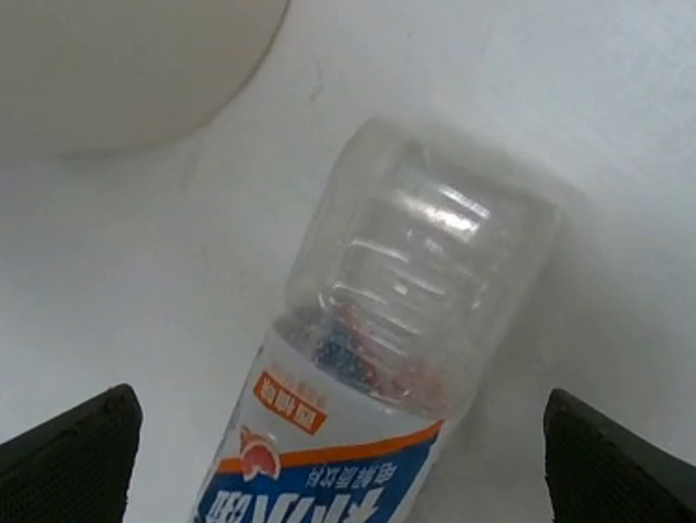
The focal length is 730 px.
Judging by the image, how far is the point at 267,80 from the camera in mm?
271

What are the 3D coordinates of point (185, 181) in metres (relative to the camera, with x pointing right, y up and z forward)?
(-0.063, 0.031, 0.288)

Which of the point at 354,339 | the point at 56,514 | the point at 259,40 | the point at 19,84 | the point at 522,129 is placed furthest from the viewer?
the point at 259,40

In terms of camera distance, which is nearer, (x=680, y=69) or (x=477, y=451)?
(x=680, y=69)

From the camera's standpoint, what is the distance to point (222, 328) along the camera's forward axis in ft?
0.949

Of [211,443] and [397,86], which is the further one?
[211,443]

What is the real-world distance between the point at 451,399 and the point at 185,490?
0.494ft

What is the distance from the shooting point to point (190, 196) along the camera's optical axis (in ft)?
0.944

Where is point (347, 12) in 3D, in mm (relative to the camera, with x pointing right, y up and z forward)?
(0, 85, 257)

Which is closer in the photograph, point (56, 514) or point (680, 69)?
point (56, 514)

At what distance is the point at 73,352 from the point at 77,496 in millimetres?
216

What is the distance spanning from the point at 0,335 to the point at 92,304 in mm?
57

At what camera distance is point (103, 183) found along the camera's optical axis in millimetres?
303

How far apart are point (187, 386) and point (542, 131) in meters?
0.170

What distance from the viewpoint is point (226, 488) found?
0.221m

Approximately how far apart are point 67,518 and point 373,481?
10.6cm

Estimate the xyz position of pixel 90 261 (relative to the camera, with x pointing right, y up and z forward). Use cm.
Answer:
(-10.8, 0.0, 31.0)

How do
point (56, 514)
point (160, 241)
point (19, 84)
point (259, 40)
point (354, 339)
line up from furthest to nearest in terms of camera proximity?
point (160, 241) → point (259, 40) → point (354, 339) → point (19, 84) → point (56, 514)

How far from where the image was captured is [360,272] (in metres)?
0.215

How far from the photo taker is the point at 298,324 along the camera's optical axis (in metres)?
0.212

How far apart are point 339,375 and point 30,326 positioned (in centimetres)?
18.5

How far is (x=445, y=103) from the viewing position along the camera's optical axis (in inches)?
9.71

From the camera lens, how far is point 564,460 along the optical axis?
12.8 cm
